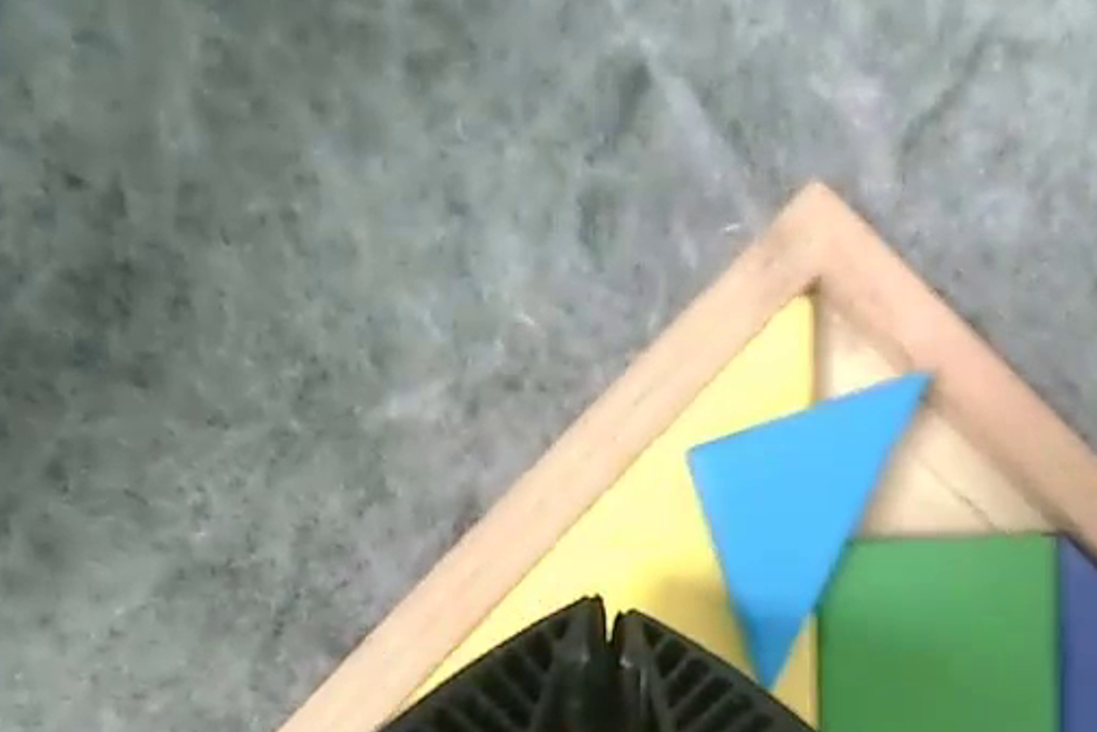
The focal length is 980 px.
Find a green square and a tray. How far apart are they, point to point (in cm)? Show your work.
Green square: at (935, 657), depth ≈ 14.7 cm
Tray: at (537, 514), depth ≈ 14.2 cm
Difference across the image ≈ 6.3 cm
Depth difference = 14.7 - 14.2 = 0.5 cm
Total distance = sqrt(difference across the image^2 + depth difference^2) = sqrt(6.3^2 + 0.5^2) = 6.3 cm
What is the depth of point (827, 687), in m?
0.146
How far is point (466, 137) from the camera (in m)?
0.147
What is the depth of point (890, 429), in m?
0.146
